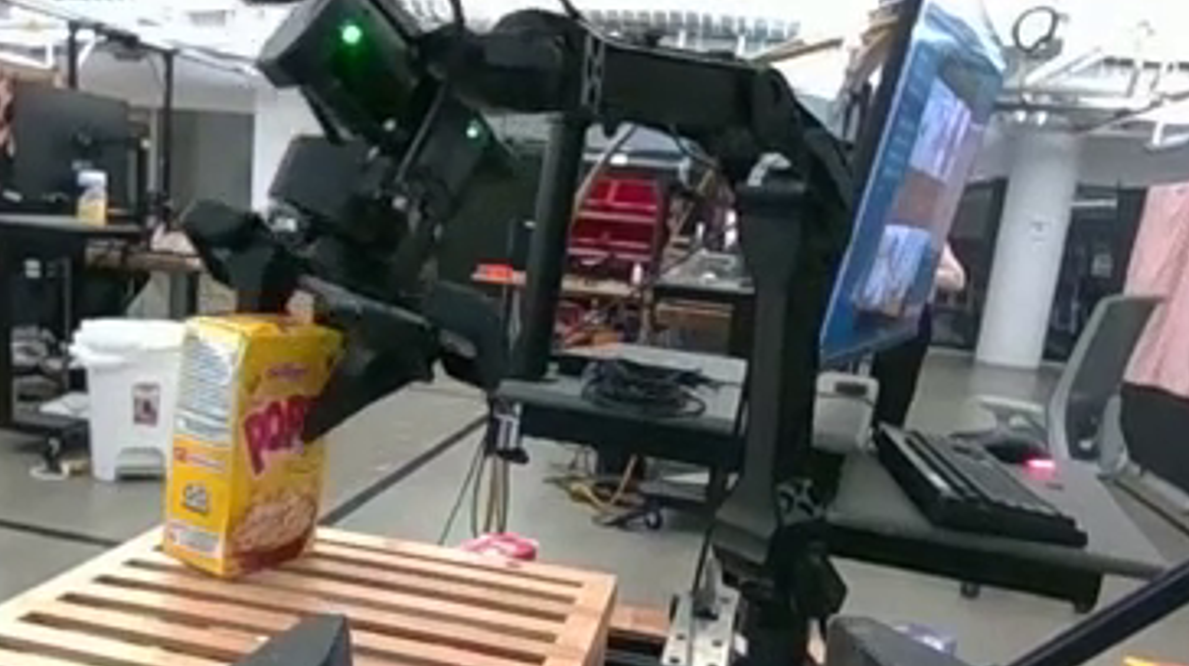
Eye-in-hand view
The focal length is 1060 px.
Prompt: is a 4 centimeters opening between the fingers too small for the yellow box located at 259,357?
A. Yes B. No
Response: A

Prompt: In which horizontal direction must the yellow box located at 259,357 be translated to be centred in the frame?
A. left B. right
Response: B

